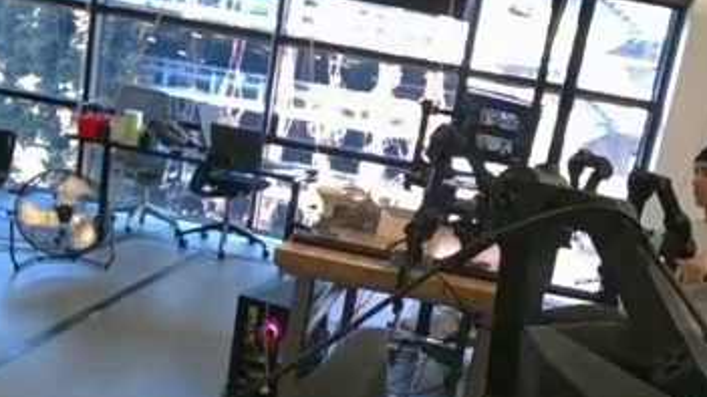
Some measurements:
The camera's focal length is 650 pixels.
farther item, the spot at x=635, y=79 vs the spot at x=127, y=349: The spot at x=635, y=79.
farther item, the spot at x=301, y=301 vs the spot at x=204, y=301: The spot at x=204, y=301.
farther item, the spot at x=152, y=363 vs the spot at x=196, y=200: The spot at x=196, y=200.
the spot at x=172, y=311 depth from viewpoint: 3.55 m.
